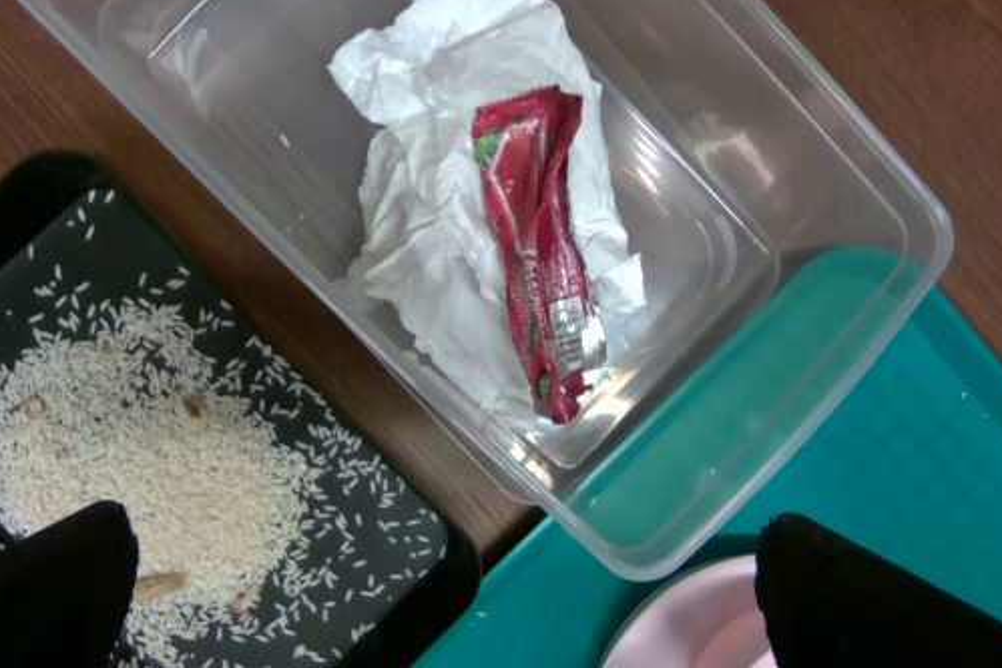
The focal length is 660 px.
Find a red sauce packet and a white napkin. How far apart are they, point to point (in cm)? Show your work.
Red sauce packet: pixel (525, 127), depth ≈ 27.3 cm
White napkin: pixel (476, 47), depth ≈ 28.9 cm
Offset across the image ≈ 4.5 cm
Depth offset = 28.9 - 27.3 = 1.6 cm
Distance = sqrt(offset across the image^2 + depth offset^2) = sqrt(4.5^2 + 1.6^2) = 4.8 cm
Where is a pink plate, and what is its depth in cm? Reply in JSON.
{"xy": [695, 628], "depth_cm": 33.3}
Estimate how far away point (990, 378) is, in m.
0.35
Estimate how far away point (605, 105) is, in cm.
33.1
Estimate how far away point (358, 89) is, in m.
0.30
